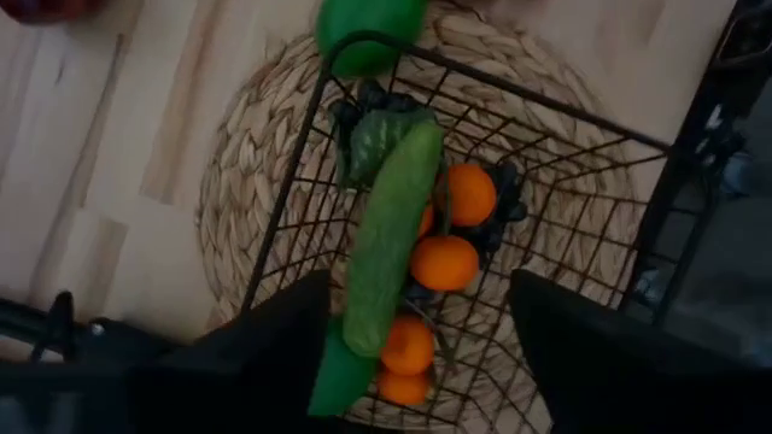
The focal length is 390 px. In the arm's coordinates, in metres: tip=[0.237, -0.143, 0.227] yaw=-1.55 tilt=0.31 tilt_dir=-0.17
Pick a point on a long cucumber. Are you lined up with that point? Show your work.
Long cucumber: pixel (389, 235)
Where the gripper would land: (396, 245)
Error right in the picture ≈ -0.004 m
Error up in the picture ≈ 0.005 m
Picture right, in the arm's axes = (cos(yaw), sin(yaw)) = (cos(-1.55), sin(-1.55)) = (0.021, -1.000)
Picture up, in the arm's axes = (-sin(yaw), cos(yaw)) = (1.000, 0.021)
Move = error right × picture right + error up × picture up = -0.004 × (0.021, -1.000) + 0.005 × (1.000, 0.021) = (0.005, 0.004) m
New position = tip + move = (0.237, -0.143) + (0.005, 0.004) = (0.242, -0.139) m
Distance to move = √(0.005² + 0.004²) = 0.006 m
Lined up (within 0.02 m)? 0.006 < 0.02, so yes
